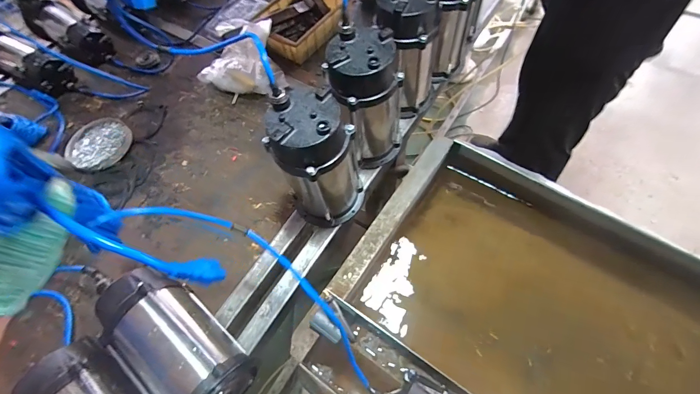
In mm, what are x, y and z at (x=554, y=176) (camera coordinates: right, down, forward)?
(730, -73, 1194)

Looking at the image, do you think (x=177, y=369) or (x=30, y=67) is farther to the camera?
(x=30, y=67)

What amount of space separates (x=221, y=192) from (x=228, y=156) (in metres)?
0.09

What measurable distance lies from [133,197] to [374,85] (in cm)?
57.9

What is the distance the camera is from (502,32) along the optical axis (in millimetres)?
1692

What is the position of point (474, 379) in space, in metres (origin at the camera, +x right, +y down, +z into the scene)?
(0.260, 0.379, 0.697)

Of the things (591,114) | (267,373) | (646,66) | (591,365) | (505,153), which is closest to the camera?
(591,365)

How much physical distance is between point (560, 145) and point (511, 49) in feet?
3.36

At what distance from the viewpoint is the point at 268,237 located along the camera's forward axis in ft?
2.18

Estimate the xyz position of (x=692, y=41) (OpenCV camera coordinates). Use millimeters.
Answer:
(1695, -771, 1658)

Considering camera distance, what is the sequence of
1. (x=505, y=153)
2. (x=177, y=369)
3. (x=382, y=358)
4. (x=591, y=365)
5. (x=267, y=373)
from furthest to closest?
(x=505, y=153), (x=267, y=373), (x=591, y=365), (x=382, y=358), (x=177, y=369)

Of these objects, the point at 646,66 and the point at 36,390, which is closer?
the point at 36,390

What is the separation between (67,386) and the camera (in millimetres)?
461

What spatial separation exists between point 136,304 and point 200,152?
0.38 m

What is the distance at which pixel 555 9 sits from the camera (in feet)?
3.26

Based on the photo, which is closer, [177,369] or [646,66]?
[177,369]

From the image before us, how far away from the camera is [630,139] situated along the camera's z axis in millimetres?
1573

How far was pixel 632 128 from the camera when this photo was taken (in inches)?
62.63

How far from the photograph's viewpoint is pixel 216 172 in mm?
747

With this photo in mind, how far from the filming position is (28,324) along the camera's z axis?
2.031ft

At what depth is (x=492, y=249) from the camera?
78.1cm

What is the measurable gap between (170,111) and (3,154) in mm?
697

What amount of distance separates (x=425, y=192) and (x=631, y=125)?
1429 millimetres
